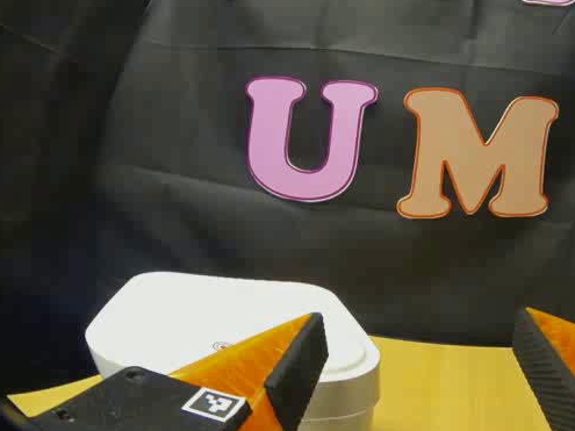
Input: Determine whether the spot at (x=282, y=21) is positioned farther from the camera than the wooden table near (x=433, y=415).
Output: yep
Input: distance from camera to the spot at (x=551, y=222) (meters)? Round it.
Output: 0.64m
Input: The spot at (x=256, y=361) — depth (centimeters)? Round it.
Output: 13cm
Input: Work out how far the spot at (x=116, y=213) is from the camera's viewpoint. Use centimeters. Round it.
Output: 94cm
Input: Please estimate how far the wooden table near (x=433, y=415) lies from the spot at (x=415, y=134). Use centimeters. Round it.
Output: 61cm
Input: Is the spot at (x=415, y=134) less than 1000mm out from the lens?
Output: yep
